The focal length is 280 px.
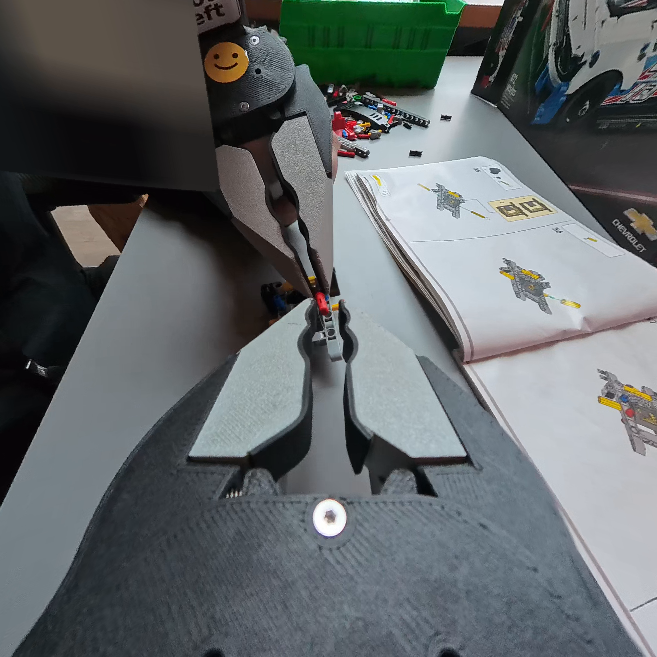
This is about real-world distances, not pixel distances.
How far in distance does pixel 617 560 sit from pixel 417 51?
0.66 metres

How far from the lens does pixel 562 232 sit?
0.27 m

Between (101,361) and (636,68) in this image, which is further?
(636,68)

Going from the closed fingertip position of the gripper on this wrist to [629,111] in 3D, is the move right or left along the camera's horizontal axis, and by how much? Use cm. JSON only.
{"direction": "right", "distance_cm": 28.9}

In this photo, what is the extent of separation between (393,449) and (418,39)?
0.64m

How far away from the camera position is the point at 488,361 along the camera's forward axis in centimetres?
19.2

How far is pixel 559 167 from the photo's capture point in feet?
1.12

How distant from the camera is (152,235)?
0.870ft

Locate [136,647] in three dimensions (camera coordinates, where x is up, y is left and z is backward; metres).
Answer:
(-0.042, 0.025, -0.037)

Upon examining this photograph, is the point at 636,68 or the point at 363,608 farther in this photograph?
the point at 636,68

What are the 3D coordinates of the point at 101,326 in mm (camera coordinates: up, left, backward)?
(1, 170, -207)

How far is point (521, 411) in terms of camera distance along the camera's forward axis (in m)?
0.17

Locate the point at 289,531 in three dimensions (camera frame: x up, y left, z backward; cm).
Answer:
(-3.5, 0.7, -4.8)

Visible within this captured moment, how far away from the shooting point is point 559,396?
17.9cm

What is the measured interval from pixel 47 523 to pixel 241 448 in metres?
0.16

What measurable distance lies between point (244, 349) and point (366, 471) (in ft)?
0.35

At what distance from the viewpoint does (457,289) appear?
21.3 cm

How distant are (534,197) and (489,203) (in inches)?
2.18

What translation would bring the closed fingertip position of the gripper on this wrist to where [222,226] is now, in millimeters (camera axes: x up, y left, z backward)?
(88, 105, -122)

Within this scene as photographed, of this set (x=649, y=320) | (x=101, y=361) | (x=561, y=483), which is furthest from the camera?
(x=649, y=320)

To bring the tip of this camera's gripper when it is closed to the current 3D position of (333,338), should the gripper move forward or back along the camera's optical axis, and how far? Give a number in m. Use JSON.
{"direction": "forward", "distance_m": 0.027}

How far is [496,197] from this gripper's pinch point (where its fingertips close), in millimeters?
278

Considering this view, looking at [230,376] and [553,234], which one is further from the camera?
[553,234]

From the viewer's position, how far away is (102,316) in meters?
0.21

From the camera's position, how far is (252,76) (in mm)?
158

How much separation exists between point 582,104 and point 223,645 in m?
0.51

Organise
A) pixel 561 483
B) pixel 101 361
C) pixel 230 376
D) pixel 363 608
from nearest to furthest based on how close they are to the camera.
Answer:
pixel 363 608 → pixel 230 376 → pixel 561 483 → pixel 101 361
